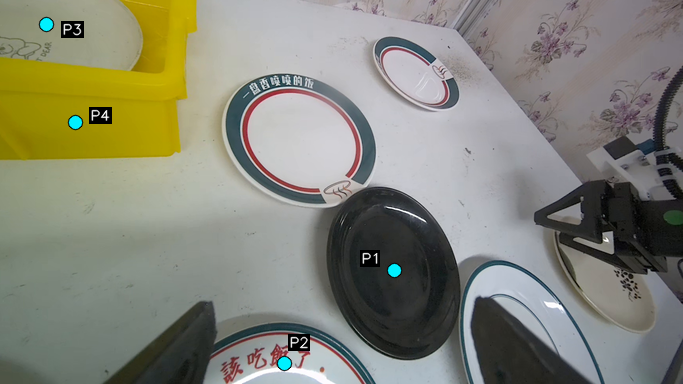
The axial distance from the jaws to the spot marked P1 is 13.7 centimetres.
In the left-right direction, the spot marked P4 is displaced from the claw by 19.1 centimetres to the left.
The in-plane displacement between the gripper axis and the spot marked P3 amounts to 29.2 centimetres to the left and 8.6 centimetres up.
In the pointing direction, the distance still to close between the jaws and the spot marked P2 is 5.1 centimetres.
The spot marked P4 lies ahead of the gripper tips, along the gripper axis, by 12.2 centimetres.
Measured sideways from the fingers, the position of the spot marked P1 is 5.3 centimetres to the right.
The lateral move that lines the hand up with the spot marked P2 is 4.3 centimetres to the left.
